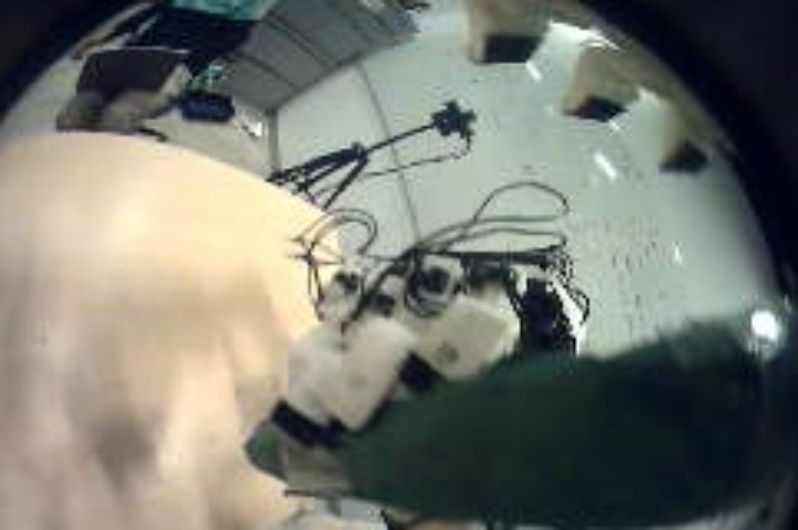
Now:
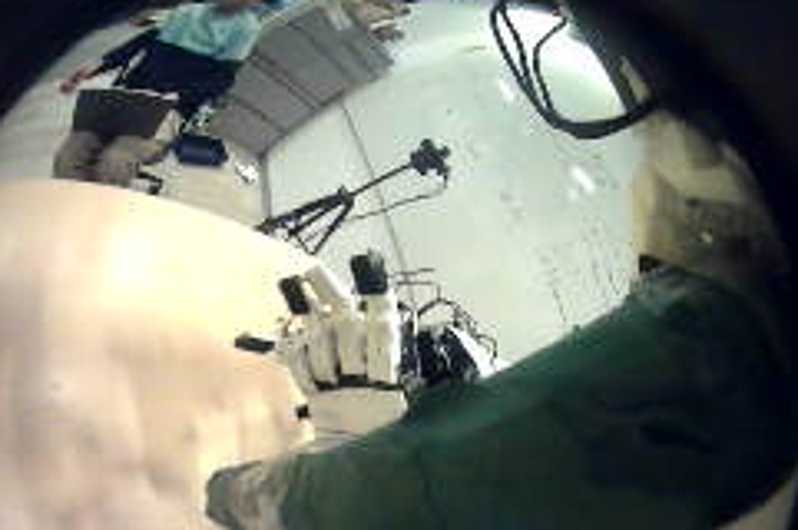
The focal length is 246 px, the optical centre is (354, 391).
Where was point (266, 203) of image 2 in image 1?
[274, 158]
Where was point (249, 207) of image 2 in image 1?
[257, 160]
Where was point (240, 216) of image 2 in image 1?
[247, 168]
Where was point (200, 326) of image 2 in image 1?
[198, 275]
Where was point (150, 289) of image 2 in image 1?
[146, 235]
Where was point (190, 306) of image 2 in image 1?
[189, 253]
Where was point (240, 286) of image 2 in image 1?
[244, 235]
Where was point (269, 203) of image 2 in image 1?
[278, 158]
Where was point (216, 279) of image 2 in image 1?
[219, 226]
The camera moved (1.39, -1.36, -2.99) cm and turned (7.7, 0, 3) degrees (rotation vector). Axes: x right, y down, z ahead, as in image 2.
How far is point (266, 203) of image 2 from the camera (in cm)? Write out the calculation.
Same point in image 1: (274, 158)
Lens distortion: too large to triangulate
Estimated depth ≈ 152.6 cm
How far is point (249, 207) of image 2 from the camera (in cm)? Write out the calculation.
Same point in image 1: (257, 160)
Lens distortion: too large to triangulate
Estimated depth ≈ 142.7 cm
